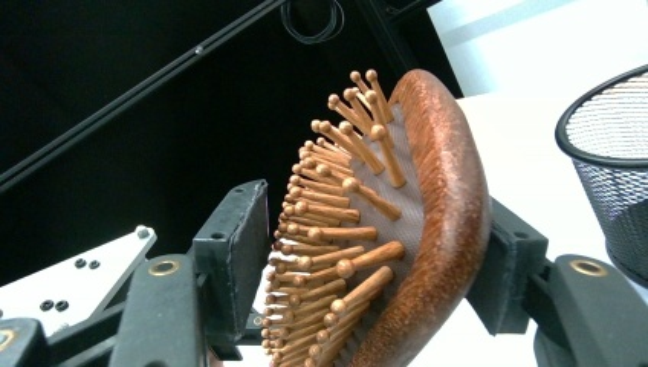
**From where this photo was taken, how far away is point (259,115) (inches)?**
52.0 in

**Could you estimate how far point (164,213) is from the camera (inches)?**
46.3 in

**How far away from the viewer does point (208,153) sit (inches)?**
48.5 in

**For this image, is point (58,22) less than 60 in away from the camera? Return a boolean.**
true

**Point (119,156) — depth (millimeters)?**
1084 mm

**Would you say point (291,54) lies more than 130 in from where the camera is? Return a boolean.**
false

